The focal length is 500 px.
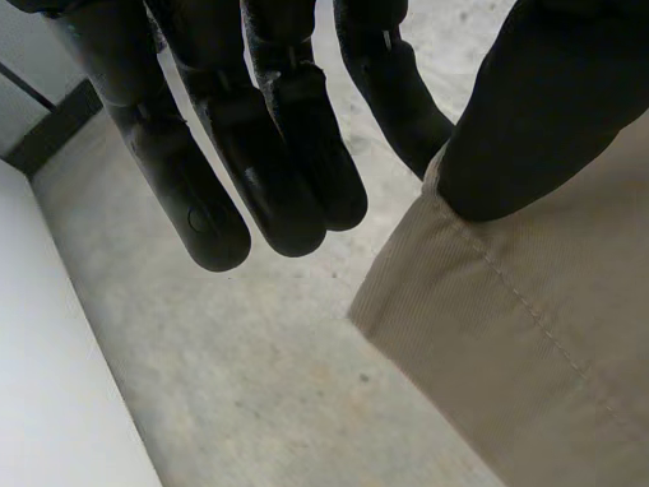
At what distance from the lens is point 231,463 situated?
2.081 feet

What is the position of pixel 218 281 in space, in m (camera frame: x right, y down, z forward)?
(-0.162, 0.058, 0.778)

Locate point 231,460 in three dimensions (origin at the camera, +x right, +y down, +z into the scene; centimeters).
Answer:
(-11.9, 27.9, 63.6)

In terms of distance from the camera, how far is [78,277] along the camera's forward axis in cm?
92.3

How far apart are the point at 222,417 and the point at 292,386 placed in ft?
0.358

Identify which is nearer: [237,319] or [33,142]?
[237,319]

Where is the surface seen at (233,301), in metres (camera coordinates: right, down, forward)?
(-0.134, 0.087, 0.753)

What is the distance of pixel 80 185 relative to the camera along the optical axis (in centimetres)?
105.2

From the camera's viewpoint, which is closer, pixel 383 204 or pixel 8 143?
pixel 383 204

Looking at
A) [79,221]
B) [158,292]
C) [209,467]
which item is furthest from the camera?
[79,221]

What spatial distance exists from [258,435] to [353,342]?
170 millimetres

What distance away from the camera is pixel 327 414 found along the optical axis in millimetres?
608

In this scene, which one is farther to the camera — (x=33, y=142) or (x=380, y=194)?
(x=33, y=142)

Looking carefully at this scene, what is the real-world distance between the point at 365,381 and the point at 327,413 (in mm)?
62

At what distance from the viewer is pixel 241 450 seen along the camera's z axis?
0.637m

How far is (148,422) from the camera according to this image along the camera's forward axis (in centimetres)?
71.1

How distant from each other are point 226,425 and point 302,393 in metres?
0.117

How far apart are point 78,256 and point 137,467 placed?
0.456 meters

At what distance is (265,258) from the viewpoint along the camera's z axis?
768mm

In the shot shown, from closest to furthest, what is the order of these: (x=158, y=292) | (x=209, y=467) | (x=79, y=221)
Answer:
1. (x=209, y=467)
2. (x=158, y=292)
3. (x=79, y=221)

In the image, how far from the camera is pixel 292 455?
0.603 metres

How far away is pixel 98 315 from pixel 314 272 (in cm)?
40.1

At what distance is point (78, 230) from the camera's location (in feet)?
3.219
